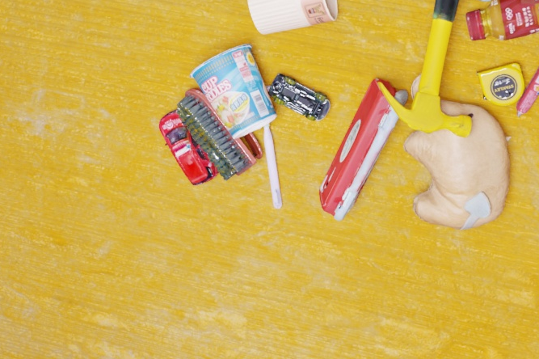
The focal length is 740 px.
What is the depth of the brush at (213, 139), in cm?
108.8
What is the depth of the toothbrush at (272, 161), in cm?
110.2
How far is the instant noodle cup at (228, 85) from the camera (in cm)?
104.4
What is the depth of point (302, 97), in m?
1.051
